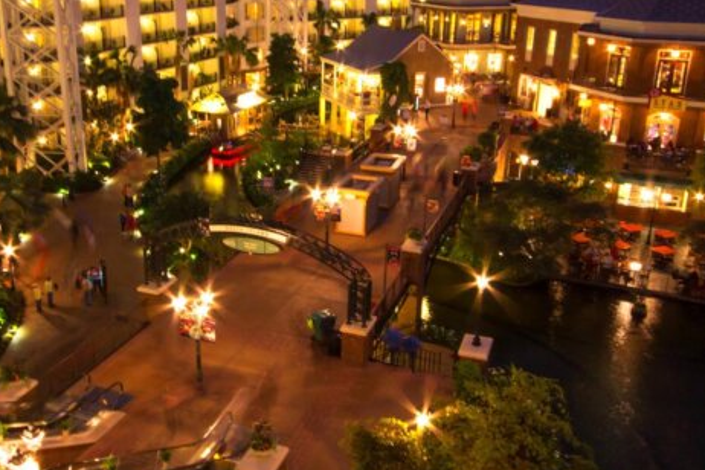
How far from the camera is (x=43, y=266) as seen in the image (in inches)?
1384

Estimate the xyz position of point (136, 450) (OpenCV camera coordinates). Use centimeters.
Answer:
(-532, 525, 1859)

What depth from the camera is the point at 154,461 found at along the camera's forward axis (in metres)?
16.1

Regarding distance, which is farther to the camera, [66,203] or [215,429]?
[66,203]

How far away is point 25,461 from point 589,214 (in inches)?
1040

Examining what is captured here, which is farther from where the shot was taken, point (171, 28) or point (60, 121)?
point (171, 28)

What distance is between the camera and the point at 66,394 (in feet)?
68.0

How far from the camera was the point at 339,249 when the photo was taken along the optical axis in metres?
32.6

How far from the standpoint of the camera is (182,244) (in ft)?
94.9

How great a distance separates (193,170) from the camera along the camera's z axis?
5461 centimetres

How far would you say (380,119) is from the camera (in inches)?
1970

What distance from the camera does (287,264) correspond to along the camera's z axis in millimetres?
30183

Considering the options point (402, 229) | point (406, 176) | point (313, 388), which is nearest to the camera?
point (313, 388)

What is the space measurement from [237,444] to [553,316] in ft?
66.7

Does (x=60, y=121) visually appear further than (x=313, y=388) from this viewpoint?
Yes

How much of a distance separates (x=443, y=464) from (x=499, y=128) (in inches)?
1606

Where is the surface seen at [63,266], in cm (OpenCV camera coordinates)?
(-1369, 145, 3524)

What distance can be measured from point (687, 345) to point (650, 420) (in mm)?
6372

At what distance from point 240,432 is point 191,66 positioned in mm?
54164

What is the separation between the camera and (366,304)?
78.3ft

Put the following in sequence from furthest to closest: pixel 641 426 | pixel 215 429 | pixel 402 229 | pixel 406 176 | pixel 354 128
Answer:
pixel 354 128 → pixel 406 176 → pixel 402 229 → pixel 641 426 → pixel 215 429

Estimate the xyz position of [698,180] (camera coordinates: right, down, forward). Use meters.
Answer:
(15.98, -2.61, 37.31)

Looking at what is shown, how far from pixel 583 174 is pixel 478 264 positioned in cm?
708
